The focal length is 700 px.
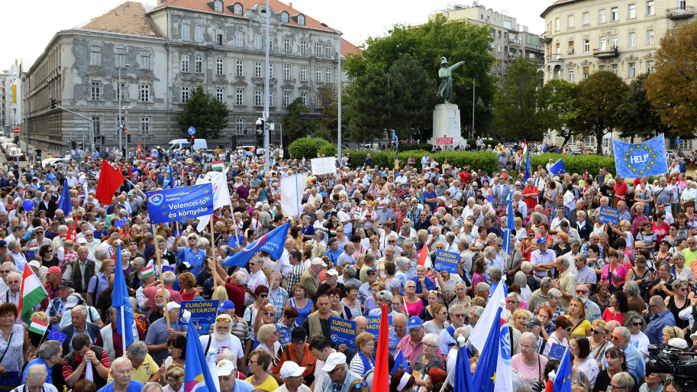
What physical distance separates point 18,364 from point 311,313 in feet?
10.5

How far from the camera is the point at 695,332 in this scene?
7.47 meters

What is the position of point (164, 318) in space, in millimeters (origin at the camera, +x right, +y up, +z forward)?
(-2118, -1408, 8134)

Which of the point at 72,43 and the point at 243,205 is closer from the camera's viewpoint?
the point at 243,205

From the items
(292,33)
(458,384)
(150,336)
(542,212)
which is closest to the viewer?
(458,384)

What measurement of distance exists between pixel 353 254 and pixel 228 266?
2.13 m

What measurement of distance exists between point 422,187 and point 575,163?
33.8 feet

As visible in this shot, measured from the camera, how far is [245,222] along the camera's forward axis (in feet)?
49.7

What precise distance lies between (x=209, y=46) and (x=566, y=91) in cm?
3633

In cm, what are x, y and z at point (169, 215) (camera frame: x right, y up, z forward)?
(-253, -27, 1000)

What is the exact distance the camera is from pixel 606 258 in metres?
11.1

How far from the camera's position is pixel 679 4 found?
6656 centimetres

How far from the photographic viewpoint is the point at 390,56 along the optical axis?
205 ft

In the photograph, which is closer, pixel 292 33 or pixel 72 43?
pixel 72 43

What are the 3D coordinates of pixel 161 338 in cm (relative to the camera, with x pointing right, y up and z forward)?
(-214, -163, 808)

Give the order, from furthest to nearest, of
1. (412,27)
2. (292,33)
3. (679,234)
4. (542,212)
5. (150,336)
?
(292,33) → (412,27) → (542,212) → (679,234) → (150,336)

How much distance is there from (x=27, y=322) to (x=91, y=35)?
209ft

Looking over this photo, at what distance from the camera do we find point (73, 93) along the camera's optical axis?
67.0 m

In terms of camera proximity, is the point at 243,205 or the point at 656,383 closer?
the point at 656,383

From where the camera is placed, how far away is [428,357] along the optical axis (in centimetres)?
702

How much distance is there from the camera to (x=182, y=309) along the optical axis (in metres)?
8.40

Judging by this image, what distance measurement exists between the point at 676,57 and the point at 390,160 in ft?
76.4

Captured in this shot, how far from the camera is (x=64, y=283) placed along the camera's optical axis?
8.86 m
